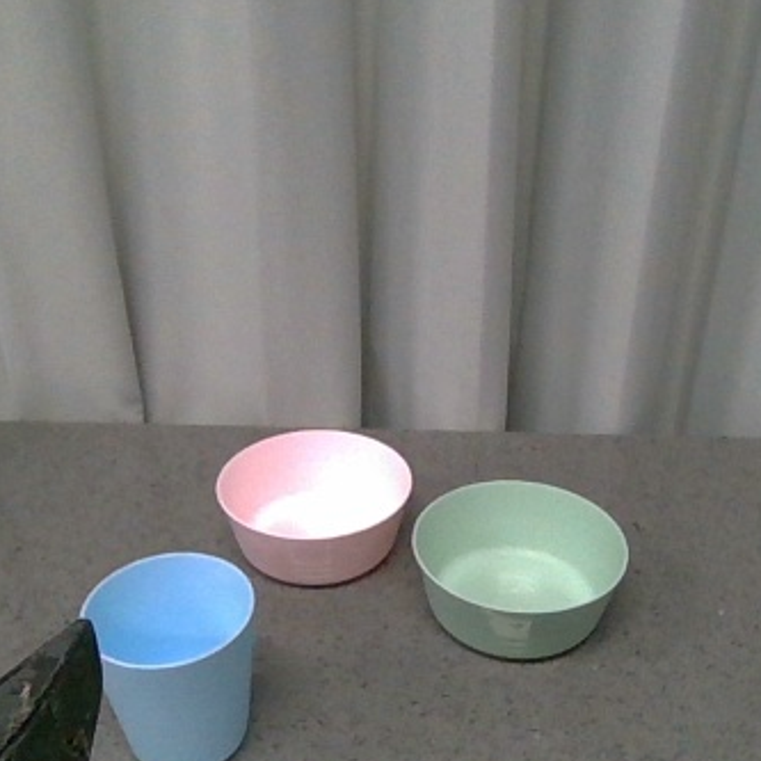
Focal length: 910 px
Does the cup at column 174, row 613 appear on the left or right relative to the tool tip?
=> Left, judging by the image.
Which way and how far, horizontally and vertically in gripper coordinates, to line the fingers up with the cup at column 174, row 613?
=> You'd move 11.0 cm to the left and 22.8 cm down.
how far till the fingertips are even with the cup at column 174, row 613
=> 26.8 cm more.
